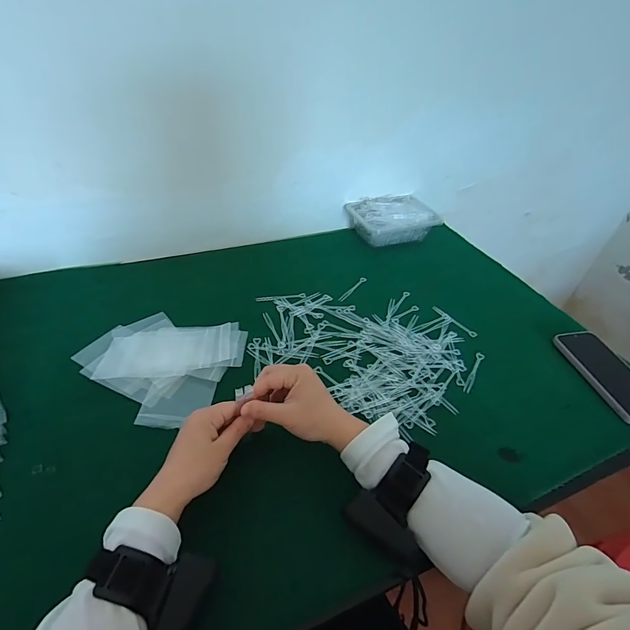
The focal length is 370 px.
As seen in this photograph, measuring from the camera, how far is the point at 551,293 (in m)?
1.379

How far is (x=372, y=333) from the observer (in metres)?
0.582

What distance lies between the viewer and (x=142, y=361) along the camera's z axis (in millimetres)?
502

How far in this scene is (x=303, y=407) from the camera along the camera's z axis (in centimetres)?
38.4

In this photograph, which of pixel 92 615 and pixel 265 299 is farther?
pixel 265 299

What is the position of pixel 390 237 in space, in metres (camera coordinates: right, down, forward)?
(0.152, -0.157, 0.748)

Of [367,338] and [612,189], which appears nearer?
[367,338]

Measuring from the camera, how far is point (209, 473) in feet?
1.207

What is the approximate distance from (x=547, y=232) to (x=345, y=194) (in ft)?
2.420

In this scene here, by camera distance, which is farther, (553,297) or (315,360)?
(553,297)

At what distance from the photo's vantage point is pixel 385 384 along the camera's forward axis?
1.661 ft

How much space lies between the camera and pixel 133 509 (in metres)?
0.323

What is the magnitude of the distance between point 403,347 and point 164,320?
368mm

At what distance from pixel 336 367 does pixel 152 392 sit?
0.245 metres

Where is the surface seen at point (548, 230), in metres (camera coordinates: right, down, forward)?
(0.721, -0.260, 1.139)

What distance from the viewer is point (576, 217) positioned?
1.100 meters

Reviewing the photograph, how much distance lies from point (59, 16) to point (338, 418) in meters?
0.916

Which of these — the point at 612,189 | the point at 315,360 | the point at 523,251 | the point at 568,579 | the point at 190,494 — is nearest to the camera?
the point at 568,579

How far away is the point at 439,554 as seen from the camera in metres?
0.339

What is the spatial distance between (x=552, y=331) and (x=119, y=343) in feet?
2.189

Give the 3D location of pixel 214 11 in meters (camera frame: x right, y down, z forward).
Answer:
(-0.206, -0.625, 0.761)

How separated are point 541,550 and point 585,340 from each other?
385mm

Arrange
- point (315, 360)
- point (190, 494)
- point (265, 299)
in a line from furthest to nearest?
point (265, 299)
point (315, 360)
point (190, 494)
